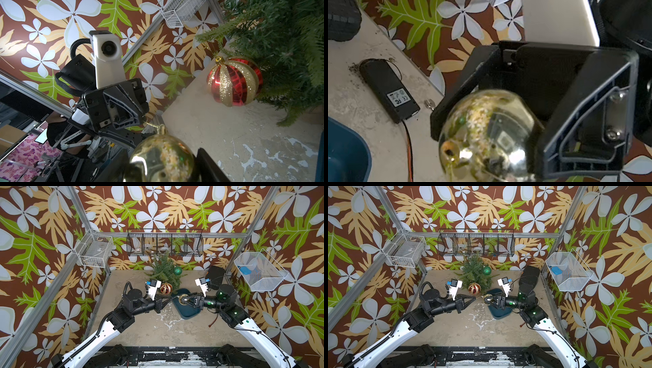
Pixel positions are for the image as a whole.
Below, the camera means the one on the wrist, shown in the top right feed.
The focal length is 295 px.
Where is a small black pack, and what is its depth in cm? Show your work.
Location: (389, 88)
Edges: (367, 59), (410, 117)
Apparent size = sqrt((410 - 367)^2 + (117 - 59)^2) = 72 px
True size: about 15.2 cm
Depth = focal length * true size / apparent size = 295 * 15.2 / 72 = 62.3 cm
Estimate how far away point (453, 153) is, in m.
0.141
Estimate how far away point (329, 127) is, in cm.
44.8
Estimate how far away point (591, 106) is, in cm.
15.9
